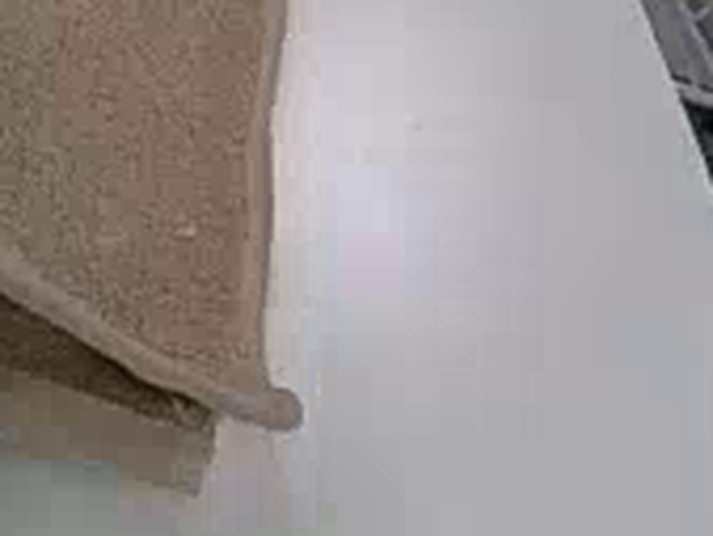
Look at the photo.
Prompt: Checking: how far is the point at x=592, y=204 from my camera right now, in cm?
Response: around 40.7 centimetres

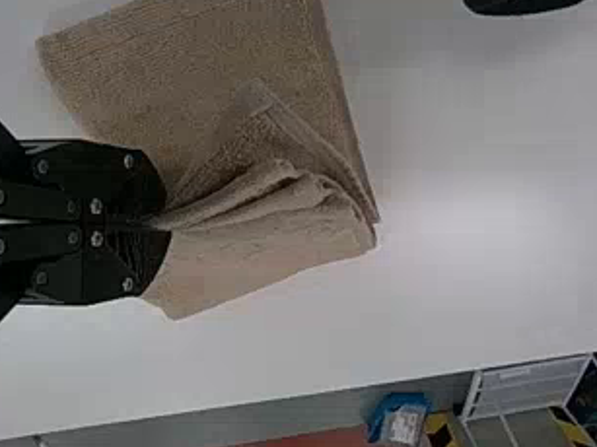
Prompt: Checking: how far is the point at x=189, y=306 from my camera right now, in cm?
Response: around 37.6 centimetres

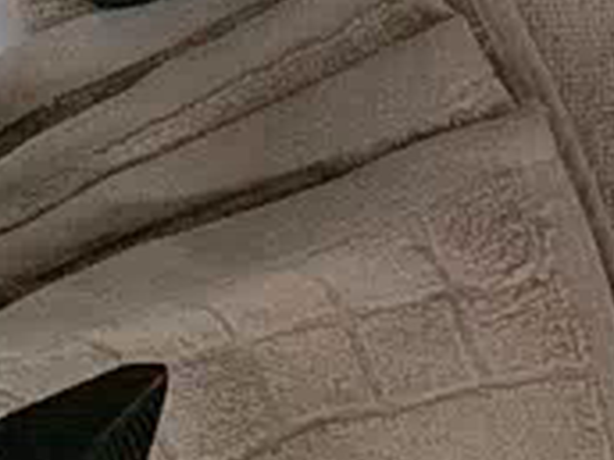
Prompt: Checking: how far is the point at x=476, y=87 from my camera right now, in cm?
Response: around 19.0 centimetres

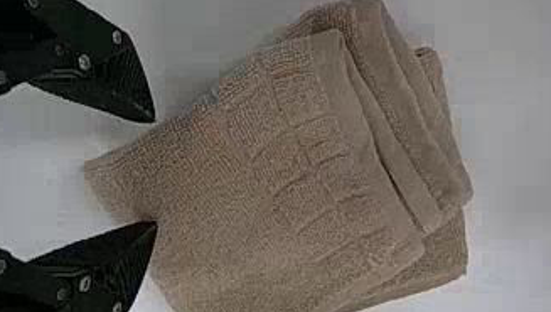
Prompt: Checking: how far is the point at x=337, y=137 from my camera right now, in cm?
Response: around 20.7 centimetres

